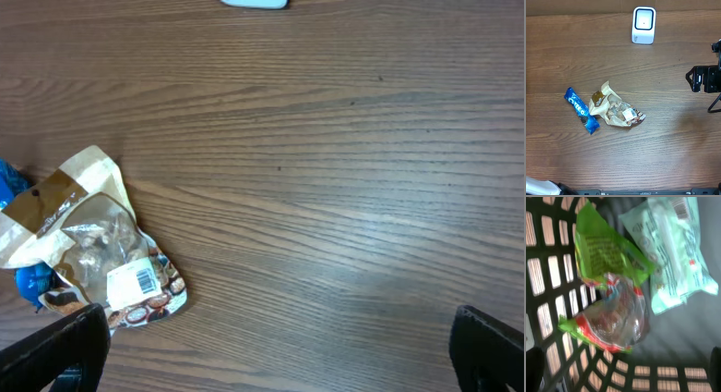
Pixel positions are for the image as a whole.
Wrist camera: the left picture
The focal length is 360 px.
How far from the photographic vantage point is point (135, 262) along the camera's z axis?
14.25 inches

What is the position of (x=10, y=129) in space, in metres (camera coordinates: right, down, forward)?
(-0.354, -0.095, 0.510)

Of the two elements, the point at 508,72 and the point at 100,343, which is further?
the point at 508,72

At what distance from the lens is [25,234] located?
0.38m

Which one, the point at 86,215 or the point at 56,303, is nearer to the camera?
the point at 56,303

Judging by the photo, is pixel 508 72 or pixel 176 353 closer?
pixel 508 72

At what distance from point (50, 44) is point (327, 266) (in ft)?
1.61

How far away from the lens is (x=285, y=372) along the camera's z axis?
329mm

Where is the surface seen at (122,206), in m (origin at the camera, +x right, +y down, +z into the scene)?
(-0.154, 0.011, 0.399)

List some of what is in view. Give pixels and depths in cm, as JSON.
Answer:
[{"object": "white barcode label", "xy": [133, 280], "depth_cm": 35.6}]

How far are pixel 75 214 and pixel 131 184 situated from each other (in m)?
0.07

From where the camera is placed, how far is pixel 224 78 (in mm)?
400

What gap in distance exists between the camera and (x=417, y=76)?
0.33m

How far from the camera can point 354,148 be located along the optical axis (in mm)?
338

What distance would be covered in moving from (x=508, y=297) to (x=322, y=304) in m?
0.15

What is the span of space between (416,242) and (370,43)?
7.91 inches

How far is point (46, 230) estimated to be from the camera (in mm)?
381

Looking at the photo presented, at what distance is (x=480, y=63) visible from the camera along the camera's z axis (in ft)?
1.01
